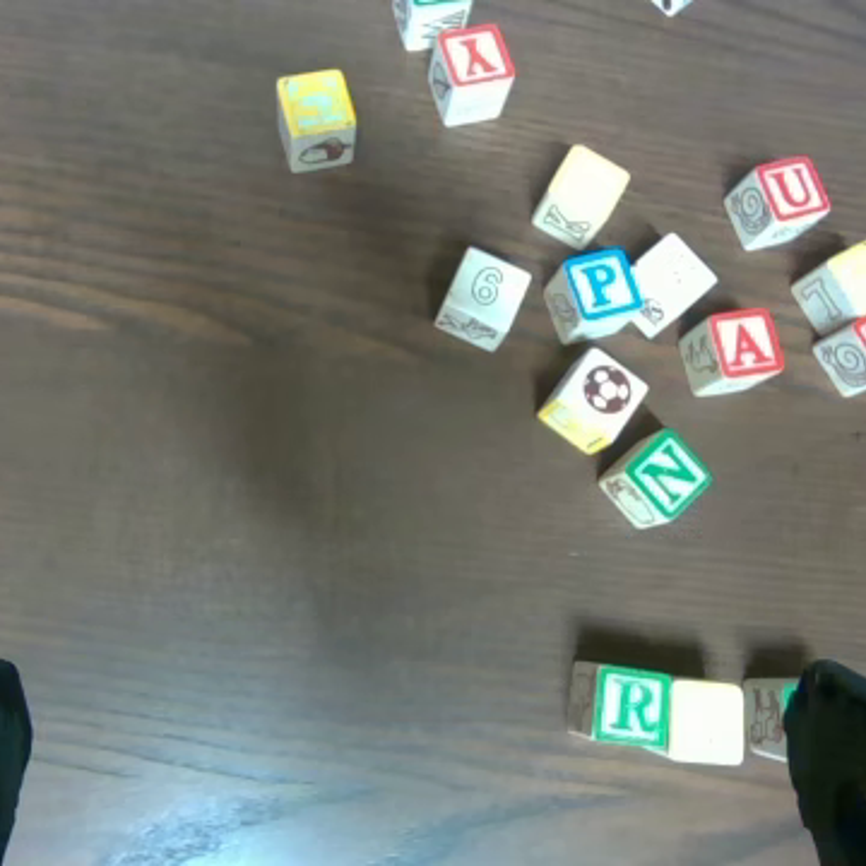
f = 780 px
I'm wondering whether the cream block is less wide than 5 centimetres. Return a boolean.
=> True
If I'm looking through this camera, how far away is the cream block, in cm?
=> Around 30.1 centimetres.
